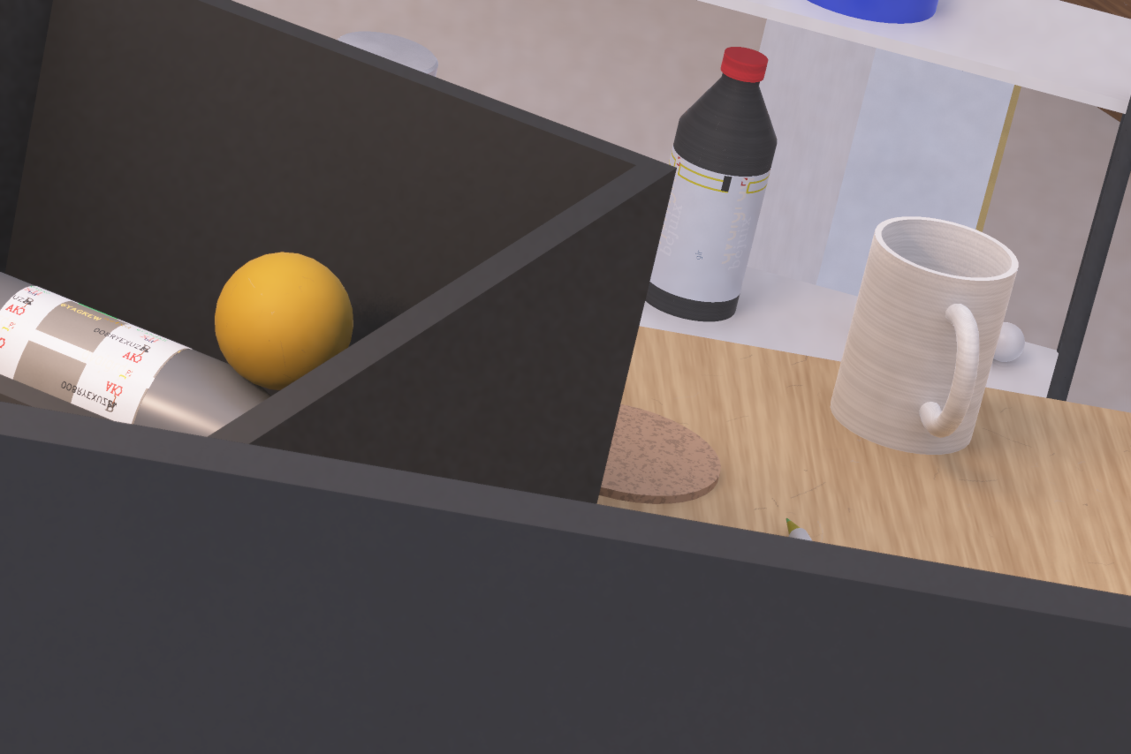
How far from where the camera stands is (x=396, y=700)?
1309mm

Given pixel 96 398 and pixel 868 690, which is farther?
pixel 96 398

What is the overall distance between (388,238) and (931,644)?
72.2cm

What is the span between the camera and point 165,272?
2.05m

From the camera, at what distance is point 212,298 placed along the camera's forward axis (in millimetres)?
2042

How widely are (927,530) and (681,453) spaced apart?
0.11 m

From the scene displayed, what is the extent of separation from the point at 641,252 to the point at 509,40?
3184mm

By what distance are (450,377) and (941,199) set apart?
7.091 feet

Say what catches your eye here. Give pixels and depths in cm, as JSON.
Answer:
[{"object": "mug", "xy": [923, 335], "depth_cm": 213.0}]

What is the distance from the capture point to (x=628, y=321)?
1.96 m

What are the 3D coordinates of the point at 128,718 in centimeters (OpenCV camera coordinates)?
(-12.0, 9.4, 130.8)

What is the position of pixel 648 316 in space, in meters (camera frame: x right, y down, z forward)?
(0.057, -0.041, 3.232)

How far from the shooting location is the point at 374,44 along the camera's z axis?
10.733 ft

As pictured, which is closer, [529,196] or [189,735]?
[189,735]

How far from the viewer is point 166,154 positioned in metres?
2.03

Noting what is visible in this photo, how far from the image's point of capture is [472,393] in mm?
1816

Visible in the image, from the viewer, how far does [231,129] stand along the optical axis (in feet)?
6.60
